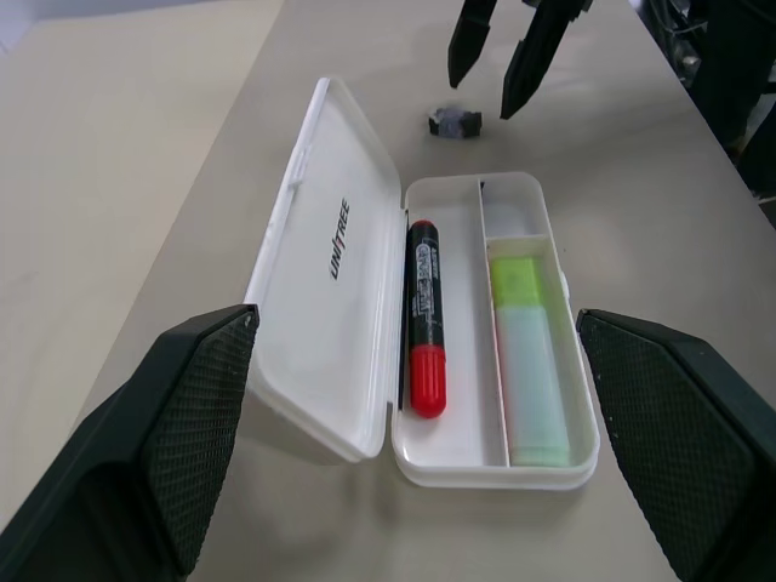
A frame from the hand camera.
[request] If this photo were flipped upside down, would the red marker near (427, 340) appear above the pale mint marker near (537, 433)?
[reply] no
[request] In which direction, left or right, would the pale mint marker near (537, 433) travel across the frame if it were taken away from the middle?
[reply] right
